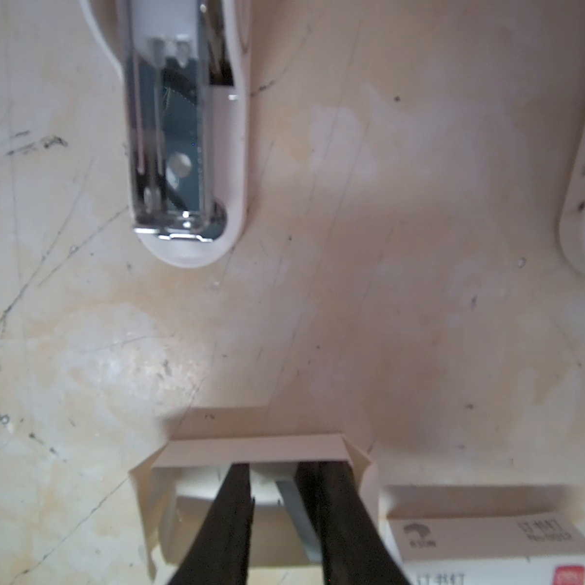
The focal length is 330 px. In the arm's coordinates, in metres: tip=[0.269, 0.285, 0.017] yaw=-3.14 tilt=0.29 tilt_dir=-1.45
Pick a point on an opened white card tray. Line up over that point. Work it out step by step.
Opened white card tray: pixel (253, 449)
Spot straight below the gripper: (278, 473)
Error right in the image ≈ -0.008 m
Error up in the image ≈ 0.007 m
Image right, in the arm's axes = (cos(yaw), sin(yaw)) = (cos(-3.14), sin(-3.14)) = (-1.000, -0.002)
Image up, in the arm's axes = (-sin(yaw), cos(yaw)) = (0.002, -1.000)
Move = error right * image right + error up * image up = -0.008 * (-1.000, -0.002) + 0.007 * (0.002, -1.000) = (0.008, -0.007) m
New position = tip + move = (0.269, 0.285) + (0.008, -0.007) = (0.277, 0.278) m
Distance to move = sqrt(0.008^2 + (-0.007)^2) = 0.011 m
Lined up before moving (within 0.02 m)? 0.011 < 0.02, so yes
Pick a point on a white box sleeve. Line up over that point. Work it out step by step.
White box sleeve: pixel (487, 536)
Spot straight below the gripper: (278, 473)
Error right in the image ≈ 0.061 m
Error up in the image ≈ -0.018 m
Image right, in the arm's axes = (cos(yaw), sin(yaw)) = (cos(-3.14), sin(-3.14)) = (-1.000, -0.002)
Image up, in the arm's axes = (-sin(yaw), cos(yaw)) = (0.002, -1.000)
Move = error right * image right + error up * image up = 0.061 * (-1.000, -0.002) + (-0.018) * (0.002, -1.000) = (-0.061, 0.018) m
New position = tip + move = (0.269, 0.285) + (-0.061, 0.018) = (0.208, 0.303) m
Distance to move = sqrt((-0.061)^2 + 0.018^2) = 0.064 m
Lined up before moving (within 0.02 m)? 0.064 >= 0.02, so no
